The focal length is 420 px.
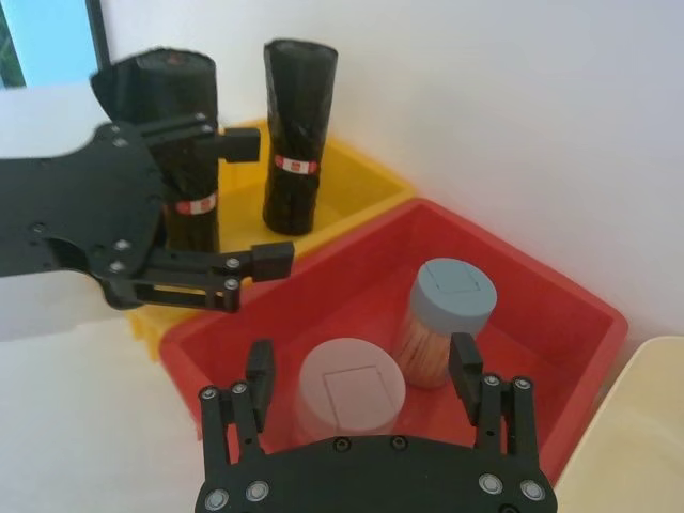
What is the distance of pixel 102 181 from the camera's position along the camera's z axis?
167 millimetres

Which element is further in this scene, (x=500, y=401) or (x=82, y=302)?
(x=82, y=302)

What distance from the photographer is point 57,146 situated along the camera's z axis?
41.8 centimetres

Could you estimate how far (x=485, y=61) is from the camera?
30.5 centimetres

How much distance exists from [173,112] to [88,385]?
171 millimetres

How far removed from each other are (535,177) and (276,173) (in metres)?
0.20

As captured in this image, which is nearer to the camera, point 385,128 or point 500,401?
point 500,401

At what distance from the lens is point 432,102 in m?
0.35

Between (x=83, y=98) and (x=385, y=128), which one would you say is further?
(x=83, y=98)

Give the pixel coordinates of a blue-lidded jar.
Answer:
(454,310)

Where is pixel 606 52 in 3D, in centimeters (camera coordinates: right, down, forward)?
(15.9, -12.4, 25.2)

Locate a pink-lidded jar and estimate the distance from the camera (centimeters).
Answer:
[350,390], 18.4 centimeters

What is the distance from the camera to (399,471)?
10.0 cm

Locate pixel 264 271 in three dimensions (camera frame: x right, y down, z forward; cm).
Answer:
(-3.3, 0.6, 17.5)

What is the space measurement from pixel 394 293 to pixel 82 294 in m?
0.23

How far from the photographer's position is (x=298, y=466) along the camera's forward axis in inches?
4.05

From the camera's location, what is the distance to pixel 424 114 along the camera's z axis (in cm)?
35.6

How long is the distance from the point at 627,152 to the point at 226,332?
0.883 feet

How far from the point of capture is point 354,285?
32.6cm
